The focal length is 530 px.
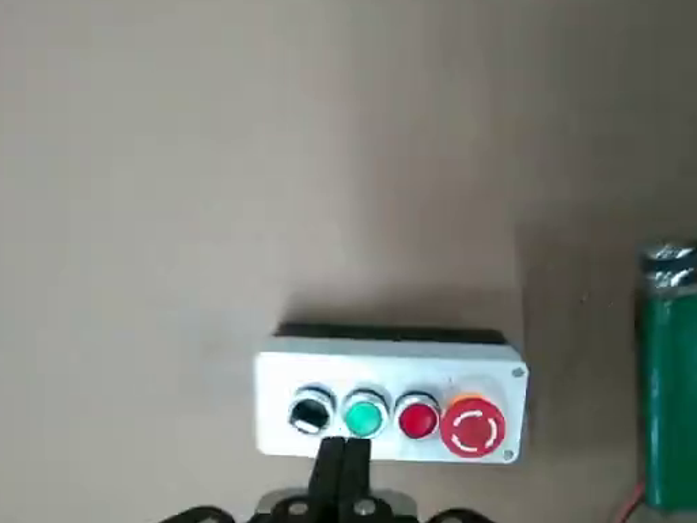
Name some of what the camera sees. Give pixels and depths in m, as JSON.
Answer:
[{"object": "green btn", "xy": [363, 419], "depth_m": 0.320}, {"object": "control box", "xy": [280, 429], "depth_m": 0.335}]

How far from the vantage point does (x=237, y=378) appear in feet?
1.32

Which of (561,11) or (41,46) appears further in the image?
(41,46)

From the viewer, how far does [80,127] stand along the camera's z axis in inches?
14.78

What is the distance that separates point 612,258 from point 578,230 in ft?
0.11

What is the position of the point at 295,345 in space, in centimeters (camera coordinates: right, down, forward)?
(-3.4, 5.5, 34.3)

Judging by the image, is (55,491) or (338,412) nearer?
(338,412)

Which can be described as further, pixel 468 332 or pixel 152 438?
pixel 152 438

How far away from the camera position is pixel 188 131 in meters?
0.37

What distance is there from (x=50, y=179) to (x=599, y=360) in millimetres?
419

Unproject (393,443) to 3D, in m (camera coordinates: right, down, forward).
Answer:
(0.029, 0.116, 0.328)

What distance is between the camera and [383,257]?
0.38 m

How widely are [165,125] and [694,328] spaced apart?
368 millimetres

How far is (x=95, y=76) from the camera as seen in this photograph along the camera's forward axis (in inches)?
14.52

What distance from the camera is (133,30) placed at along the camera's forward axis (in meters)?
0.36

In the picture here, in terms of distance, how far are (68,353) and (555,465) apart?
38.7 cm

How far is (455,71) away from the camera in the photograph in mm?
355

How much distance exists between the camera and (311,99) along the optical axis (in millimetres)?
363
